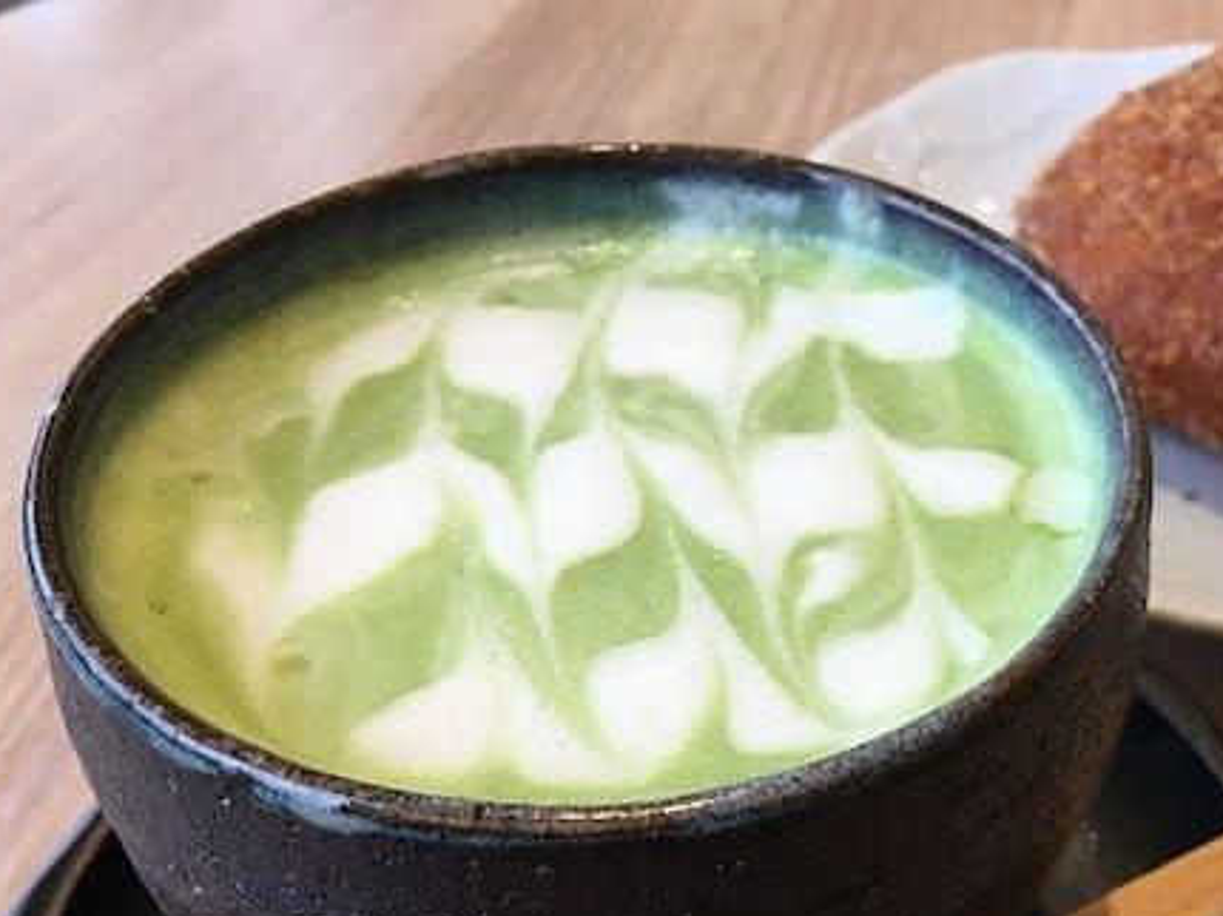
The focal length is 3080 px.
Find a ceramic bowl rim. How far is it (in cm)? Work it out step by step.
Location: (567, 817)
Endpoints: (29, 578), (1147, 485)
Size in pixels = √((1147 − 29)² + (578 − 485)²) = 1122 px
Real size ≈ 10.0 cm
Distance = focal length × real size / size in pixels = 3080 × 10.0 / 1122 = 27.5 cm
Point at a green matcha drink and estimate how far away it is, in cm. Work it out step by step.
Location: (587, 513)
Endpoints: (75, 547), (1099, 479)
Size in pixels = √((1099 − 75)² + (547 − 479)²) = 1026 px
Real size ≈ 10.5 cm
Distance = focal length × real size / size in pixels = 3080 × 10.5 / 1026 = 31.5 cm
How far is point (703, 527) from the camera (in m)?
0.32
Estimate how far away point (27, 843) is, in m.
0.38
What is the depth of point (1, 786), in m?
0.39
